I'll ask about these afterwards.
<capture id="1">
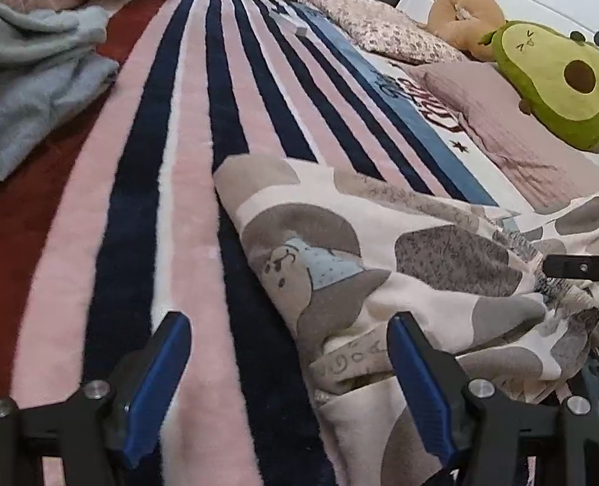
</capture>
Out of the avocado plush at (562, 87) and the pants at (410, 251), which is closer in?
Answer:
The pants
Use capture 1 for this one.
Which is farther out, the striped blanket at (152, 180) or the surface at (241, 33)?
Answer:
The surface at (241, 33)
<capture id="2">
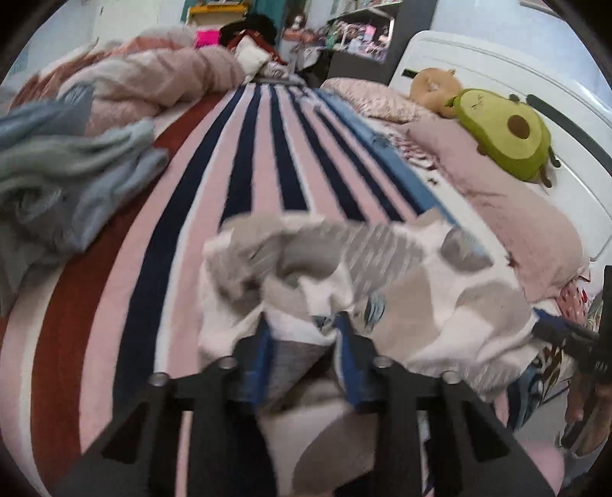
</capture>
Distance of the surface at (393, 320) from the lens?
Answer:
About 13.4 cm
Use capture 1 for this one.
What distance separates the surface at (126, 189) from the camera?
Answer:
About 21.1 cm
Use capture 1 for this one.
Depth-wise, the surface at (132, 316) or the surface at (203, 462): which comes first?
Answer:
The surface at (203, 462)
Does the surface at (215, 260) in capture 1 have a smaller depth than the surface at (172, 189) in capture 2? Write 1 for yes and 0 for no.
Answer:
1
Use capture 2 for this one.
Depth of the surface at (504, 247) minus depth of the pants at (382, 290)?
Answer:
About 16.9 cm
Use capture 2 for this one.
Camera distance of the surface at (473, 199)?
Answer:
About 39.0 cm
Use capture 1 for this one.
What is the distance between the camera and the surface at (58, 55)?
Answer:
About 21.2 cm
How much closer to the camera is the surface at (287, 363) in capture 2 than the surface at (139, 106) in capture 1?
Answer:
18.3 cm
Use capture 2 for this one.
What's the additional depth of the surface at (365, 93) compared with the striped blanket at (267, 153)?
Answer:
About 42.2 cm
